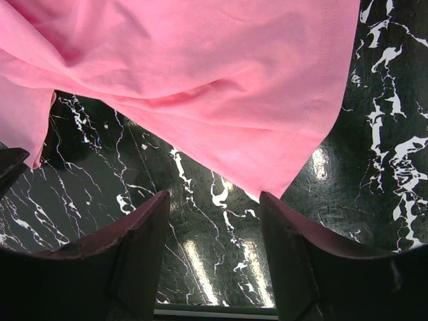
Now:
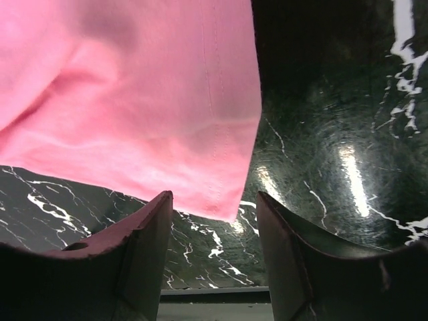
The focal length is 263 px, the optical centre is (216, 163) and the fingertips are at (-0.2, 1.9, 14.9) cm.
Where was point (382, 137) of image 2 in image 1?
[365, 191]
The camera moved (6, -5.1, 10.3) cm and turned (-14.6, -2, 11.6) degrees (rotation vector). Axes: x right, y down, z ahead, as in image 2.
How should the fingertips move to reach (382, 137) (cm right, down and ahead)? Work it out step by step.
In image 1: (365, 191)
Lens distortion: small
Corrected for the turn = (365, 191) rotated by (14.6, 2, -11.6) degrees = (376, 91)
Shift in y = 91 − 137 = -46 px
Pixels from centre = 91 − 163 = -72 px
Depth = (focal length × move down − pixels from centre × move ahead) / shift = (263 × (-5.1) − (-72) × 10.3) / (-46) = (-1341.3 − (-741.6)) / (-46) = -599.7 / (-46) = 13.0 cm
Right of the camera = (x − centre x) × depth / focal length = (382 − 216) × 13.0 / 263 = 8.2 cm
Down from the camera = (y − centre y) × depth / focal length = (137 − 163) × 13.0 / 263 = -1.3 cm
Offset = (right, down, depth) − fingertips = (8.2, -1.3, 13.0) − (-0.2, 1.9, 14.9) = (8.4, -3.2, -1.9) cm
Between the fingers? no
